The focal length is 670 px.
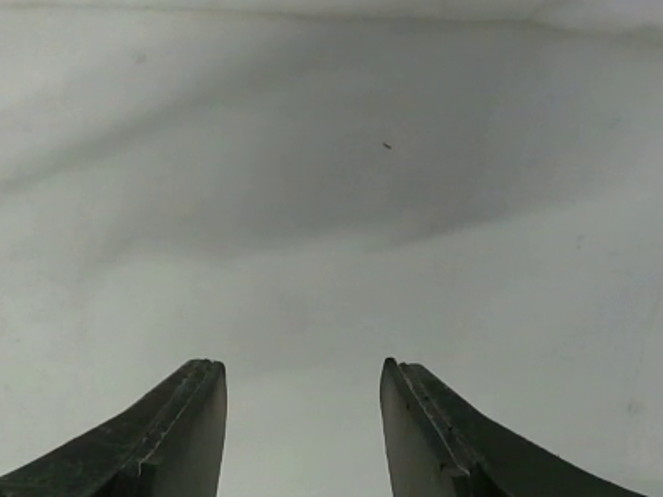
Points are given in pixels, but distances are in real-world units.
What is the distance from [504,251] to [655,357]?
0.241 ft

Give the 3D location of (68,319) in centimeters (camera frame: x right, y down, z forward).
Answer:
(-7.2, 2.0, 17.9)

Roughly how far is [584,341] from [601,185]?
55mm

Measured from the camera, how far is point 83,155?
15.7 centimetres

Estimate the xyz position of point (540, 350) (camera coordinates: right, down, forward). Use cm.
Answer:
(6.5, 3.2, 21.1)

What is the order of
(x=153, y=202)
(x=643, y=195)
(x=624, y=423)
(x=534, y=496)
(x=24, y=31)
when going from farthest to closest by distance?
(x=624, y=423)
(x=643, y=195)
(x=153, y=202)
(x=24, y=31)
(x=534, y=496)

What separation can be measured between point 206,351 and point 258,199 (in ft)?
0.168

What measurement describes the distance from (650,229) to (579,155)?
3.6 cm

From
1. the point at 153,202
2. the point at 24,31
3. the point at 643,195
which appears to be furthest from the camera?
the point at 643,195

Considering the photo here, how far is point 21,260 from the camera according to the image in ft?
0.551

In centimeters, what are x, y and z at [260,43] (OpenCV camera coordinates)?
(-1.6, -4.6, 15.0)

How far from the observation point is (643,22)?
161mm

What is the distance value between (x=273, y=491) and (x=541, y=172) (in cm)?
13.7

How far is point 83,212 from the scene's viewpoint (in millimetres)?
164

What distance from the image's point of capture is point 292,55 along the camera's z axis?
0.153 metres

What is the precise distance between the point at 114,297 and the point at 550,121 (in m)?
0.122

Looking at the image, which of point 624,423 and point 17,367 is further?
point 624,423

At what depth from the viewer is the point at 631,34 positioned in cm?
16.3

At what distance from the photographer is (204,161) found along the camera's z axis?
16.2 cm

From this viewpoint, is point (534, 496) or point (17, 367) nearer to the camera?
point (534, 496)

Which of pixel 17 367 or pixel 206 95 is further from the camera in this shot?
pixel 17 367

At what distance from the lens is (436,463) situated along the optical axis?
92mm

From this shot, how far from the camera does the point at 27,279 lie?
17.1cm
